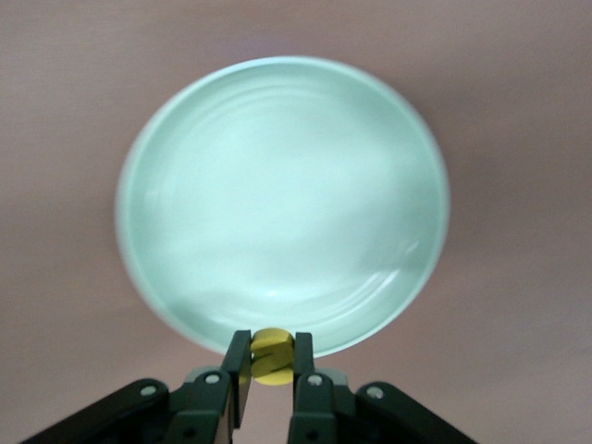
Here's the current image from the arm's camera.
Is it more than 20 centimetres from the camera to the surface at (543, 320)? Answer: yes
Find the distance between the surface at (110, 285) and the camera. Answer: 25.2 centimetres
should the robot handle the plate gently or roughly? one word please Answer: gently
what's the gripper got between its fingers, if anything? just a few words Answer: a small yellow object
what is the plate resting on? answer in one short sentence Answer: the plate is on a plain brownish-pink surface.
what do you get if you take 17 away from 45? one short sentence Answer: 45 minus 17 is 28.
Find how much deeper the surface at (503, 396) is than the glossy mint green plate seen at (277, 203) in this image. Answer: 9.3 centimetres
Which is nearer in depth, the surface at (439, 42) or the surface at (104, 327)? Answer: the surface at (439, 42)
